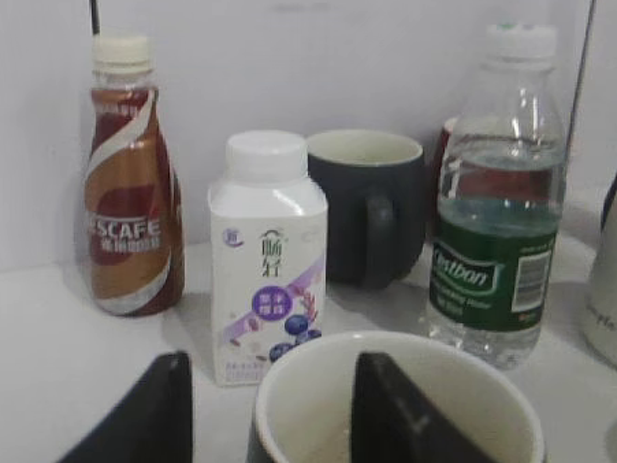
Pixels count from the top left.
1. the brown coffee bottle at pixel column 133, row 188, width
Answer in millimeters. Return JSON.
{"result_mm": 48}
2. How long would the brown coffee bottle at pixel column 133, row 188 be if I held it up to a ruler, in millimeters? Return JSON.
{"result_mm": 156}
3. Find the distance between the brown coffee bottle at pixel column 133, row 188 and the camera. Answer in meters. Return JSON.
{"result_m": 0.367}
